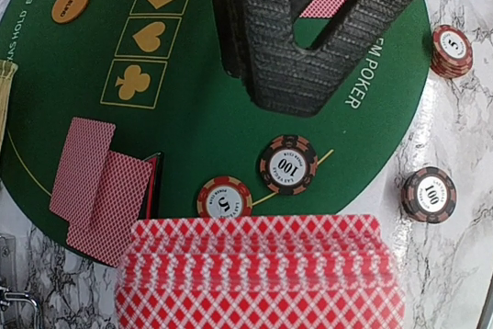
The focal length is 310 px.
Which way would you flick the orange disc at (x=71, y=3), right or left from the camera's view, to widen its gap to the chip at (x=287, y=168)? Left.
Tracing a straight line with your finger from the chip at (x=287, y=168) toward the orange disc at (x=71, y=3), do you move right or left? Left.
